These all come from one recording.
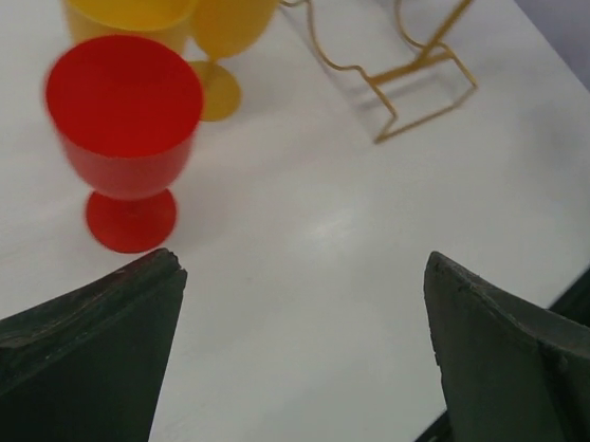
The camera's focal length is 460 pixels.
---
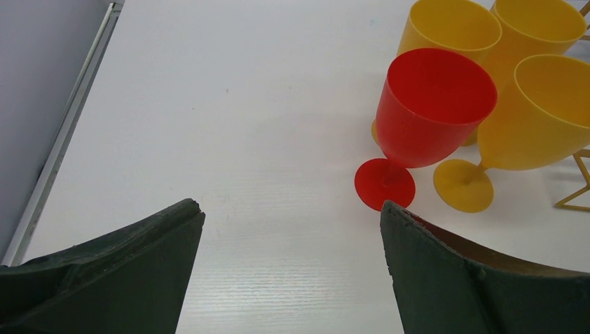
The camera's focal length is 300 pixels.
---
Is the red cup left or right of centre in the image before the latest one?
Left.
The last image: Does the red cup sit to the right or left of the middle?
Right.
